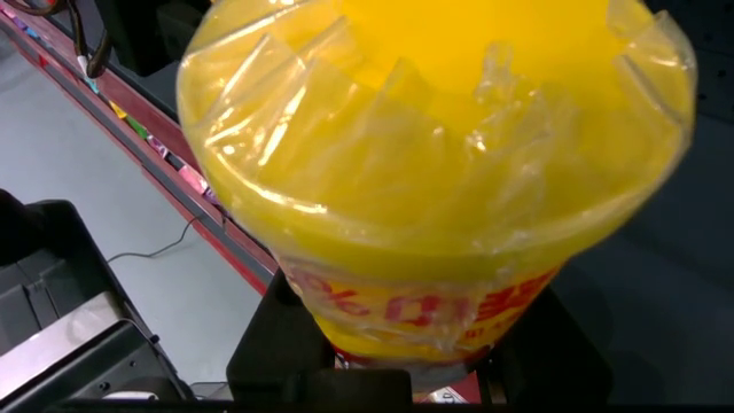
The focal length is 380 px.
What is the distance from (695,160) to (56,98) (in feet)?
7.142

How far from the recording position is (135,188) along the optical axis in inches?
57.15

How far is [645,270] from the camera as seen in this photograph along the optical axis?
25.8 centimetres

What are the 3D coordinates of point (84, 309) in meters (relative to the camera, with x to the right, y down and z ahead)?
(-0.327, 0.118, 0.439)

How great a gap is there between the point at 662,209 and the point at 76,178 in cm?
180.2

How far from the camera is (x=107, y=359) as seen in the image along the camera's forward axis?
421mm

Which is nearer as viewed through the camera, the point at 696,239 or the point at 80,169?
the point at 696,239

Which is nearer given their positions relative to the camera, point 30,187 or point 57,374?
point 57,374

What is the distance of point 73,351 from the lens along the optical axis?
1.351 feet

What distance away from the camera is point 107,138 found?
5.127 ft

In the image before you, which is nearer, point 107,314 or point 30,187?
point 107,314

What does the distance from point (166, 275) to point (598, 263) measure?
135.3 centimetres

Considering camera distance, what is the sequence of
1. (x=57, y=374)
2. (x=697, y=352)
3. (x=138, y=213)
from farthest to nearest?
(x=138, y=213)
(x=57, y=374)
(x=697, y=352)

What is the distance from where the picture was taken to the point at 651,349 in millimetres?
230

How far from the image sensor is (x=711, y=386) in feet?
0.709

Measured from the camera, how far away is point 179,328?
1205 mm

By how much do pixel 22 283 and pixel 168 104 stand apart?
0.948ft

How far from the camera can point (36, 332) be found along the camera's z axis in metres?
0.427

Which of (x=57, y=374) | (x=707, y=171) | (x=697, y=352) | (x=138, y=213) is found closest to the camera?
(x=697, y=352)

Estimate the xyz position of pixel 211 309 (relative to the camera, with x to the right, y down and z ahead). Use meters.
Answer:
(-0.499, 0.332, 1.229)

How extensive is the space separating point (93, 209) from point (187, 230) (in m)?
0.381

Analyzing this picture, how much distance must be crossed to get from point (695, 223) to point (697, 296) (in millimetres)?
60

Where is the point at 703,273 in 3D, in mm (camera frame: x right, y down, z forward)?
(227, 44, 253)
